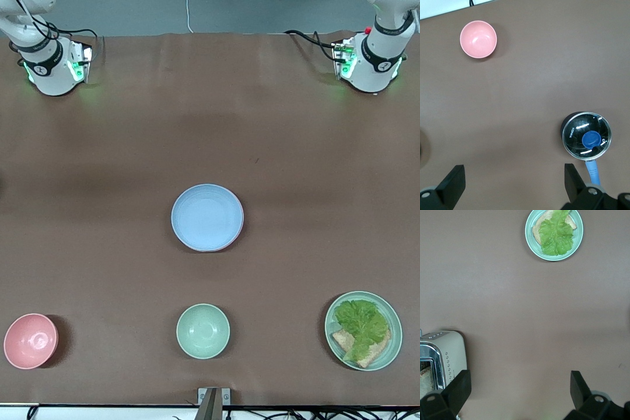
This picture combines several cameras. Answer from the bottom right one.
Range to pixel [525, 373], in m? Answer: The estimated depth of pixel [525, 373] from the camera is 0.678 m.
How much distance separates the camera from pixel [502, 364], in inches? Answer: Pixel [502, 364] appears at a camera distance of 26.7 in.
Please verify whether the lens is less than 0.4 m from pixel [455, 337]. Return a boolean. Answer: false
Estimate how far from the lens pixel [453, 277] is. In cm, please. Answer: Pixel [453, 277] is at a depth of 64.9 cm.
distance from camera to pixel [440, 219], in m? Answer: Pixel [440, 219] sits 0.626 m from the camera.
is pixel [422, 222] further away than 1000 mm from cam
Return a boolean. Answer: false
